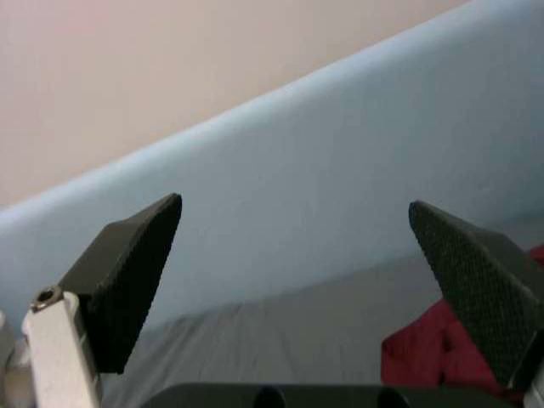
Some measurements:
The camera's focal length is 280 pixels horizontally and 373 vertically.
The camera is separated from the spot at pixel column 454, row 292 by 3.8 inches.
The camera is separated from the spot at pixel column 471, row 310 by 3.5 inches.
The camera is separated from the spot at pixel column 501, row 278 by 3.1 inches.
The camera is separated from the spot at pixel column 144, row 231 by 3.7 inches.
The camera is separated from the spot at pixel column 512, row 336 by 2.9 inches.
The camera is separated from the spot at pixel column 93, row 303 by 2.8 inches.
